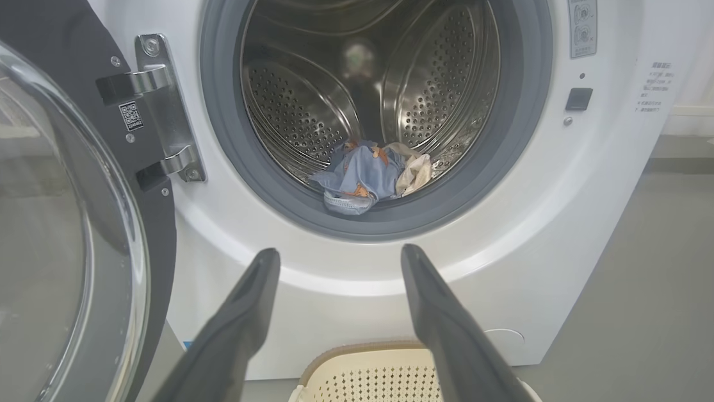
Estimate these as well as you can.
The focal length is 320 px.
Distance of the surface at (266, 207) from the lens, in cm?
~34.1 centimetres.

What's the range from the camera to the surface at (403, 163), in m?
~0.406 metres.

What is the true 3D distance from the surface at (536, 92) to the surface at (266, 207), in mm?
~291 millimetres.

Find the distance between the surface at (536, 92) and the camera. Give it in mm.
~287 millimetres.

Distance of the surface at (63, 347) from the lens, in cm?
~19.6 centimetres.

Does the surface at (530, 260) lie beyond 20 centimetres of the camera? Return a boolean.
True

